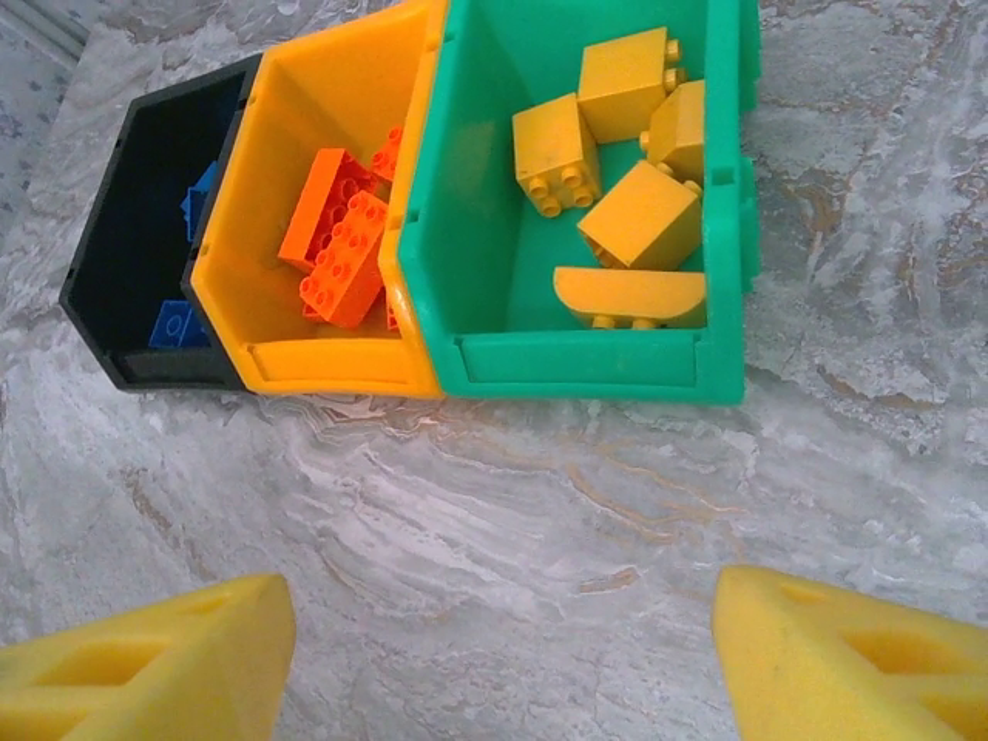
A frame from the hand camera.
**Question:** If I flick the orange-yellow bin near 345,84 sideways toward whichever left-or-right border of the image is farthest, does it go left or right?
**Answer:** right

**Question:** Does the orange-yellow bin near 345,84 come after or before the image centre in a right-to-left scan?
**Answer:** after

